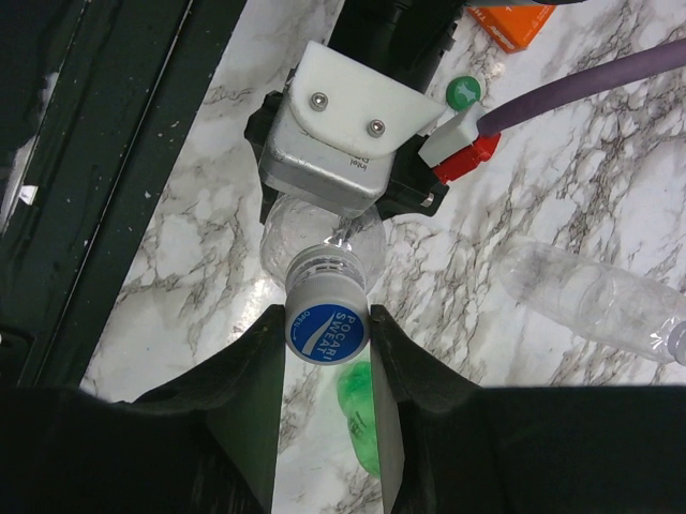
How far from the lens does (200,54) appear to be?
0.34 meters

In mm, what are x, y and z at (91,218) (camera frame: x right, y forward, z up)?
(-214, 352, 34)

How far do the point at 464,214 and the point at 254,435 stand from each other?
372 millimetres

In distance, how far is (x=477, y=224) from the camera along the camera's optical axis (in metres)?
0.43

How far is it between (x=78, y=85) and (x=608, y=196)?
0.52 metres

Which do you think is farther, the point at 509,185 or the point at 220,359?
the point at 509,185

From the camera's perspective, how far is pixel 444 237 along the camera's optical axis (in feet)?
1.39

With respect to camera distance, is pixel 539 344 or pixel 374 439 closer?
pixel 374 439

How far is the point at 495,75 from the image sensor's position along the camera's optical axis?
1.284 feet

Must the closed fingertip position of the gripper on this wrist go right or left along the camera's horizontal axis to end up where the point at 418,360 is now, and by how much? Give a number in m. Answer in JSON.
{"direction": "right", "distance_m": 0.022}

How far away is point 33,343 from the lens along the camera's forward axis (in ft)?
1.21

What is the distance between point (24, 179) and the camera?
0.33 m

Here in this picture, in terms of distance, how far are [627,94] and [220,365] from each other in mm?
499

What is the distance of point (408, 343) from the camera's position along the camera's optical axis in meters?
0.10

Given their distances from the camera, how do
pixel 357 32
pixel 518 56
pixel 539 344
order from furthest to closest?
pixel 539 344 > pixel 518 56 > pixel 357 32

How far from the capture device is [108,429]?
0.04 meters

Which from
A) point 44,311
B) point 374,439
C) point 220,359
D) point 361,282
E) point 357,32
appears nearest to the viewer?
point 220,359

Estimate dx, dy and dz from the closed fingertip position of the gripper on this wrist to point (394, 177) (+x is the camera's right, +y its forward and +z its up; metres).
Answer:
(0.022, -0.008, 0.047)

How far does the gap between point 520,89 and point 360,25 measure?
0.875 feet

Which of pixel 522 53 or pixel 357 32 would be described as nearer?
pixel 357 32

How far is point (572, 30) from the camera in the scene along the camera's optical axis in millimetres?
396

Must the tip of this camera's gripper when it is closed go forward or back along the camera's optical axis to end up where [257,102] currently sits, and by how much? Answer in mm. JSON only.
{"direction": "forward", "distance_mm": 205}

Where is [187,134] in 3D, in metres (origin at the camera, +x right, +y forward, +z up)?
(-0.134, 0.353, 0.105)

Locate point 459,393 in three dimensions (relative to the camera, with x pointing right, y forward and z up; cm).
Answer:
(2.0, 7.3, -2.3)

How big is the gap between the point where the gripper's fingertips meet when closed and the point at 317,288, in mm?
15

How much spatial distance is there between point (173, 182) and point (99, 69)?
10.0 cm

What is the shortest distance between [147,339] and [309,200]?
310 millimetres
